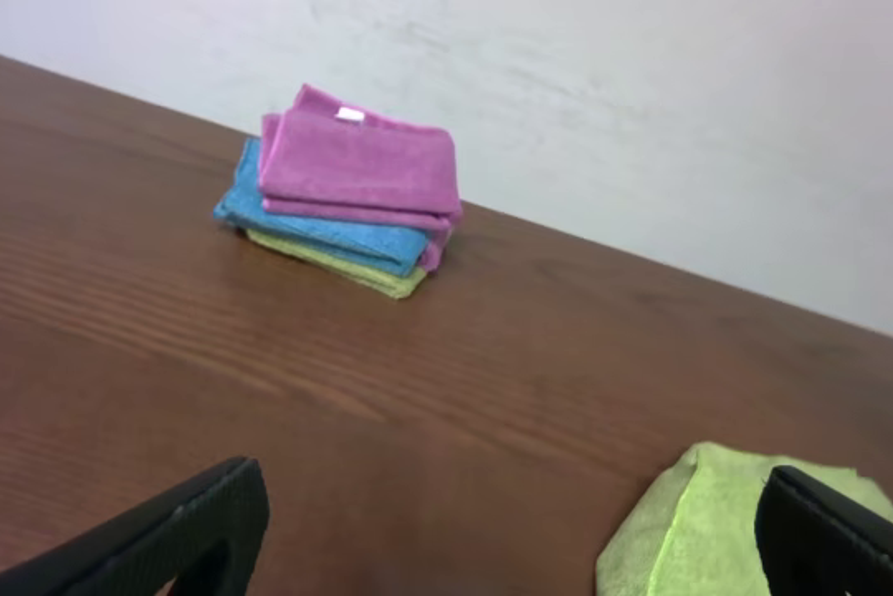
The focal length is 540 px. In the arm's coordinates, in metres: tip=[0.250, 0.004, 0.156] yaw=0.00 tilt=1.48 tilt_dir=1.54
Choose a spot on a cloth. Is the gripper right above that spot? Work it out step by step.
Cloth: pixel (682, 547)
Where the gripper would land: below the picture
Gap right in the picture ~ 0.139 m
Gap up in the picture ~ 0.105 m
Picture right, in the arm's axes = (cos(yaw), sin(yaw)) = (cos(0.00), sin(0.00)) = (1.000, 0.000)
Picture up, in the arm's axes = (-sin(yaw), cos(yaw)) = (0.000, 1.000)
Move = gap right * picture right + gap up * picture up = 0.139 * (1.000, 0.000) + 0.105 * (0.000, 1.000) = (0.139, 0.105) m
New position = tip + move = (0.250, 0.004) + (0.139, 0.105) = (0.389, 0.109) m
Length of the move = sqrt(0.139**2 + 0.105**2) = 0.174 m
Lined up (within 0.02 m)? 0.174 >= 0.02, so no
